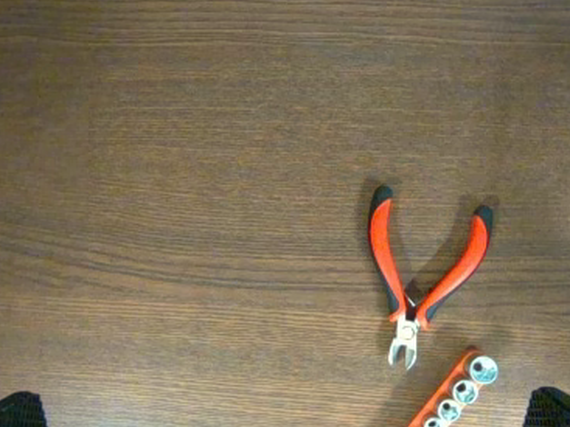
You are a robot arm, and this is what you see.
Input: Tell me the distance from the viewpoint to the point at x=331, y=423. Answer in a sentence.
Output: The camera's distance to the point at x=331, y=423 comes out to 0.309 m.
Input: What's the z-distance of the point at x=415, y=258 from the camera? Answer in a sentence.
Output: From the viewpoint of this photo, the point at x=415, y=258 is 0.317 m away.
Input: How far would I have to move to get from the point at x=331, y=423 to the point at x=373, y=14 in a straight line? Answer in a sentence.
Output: A straight line from the point at x=331, y=423 to the point at x=373, y=14 would be 0.267 m long.
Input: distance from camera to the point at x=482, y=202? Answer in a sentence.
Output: Along the camera's viewing axis, the point at x=482, y=202 is 0.317 m out.
